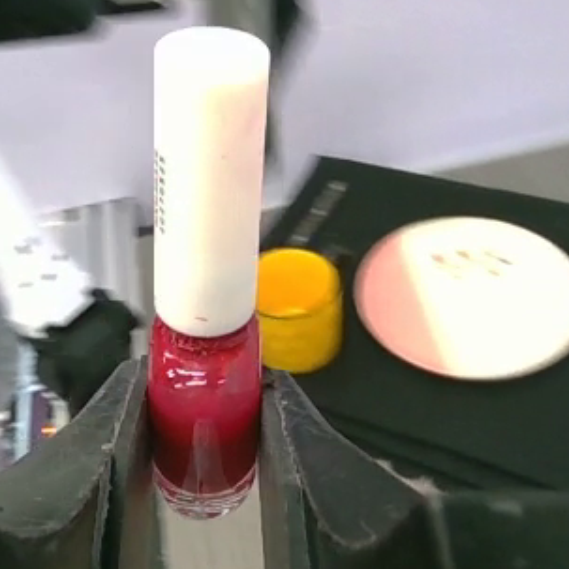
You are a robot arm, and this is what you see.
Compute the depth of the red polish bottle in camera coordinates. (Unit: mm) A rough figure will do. 121 mm.
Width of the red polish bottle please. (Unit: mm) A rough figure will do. 16 mm.
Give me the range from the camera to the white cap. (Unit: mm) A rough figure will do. 99 mm.
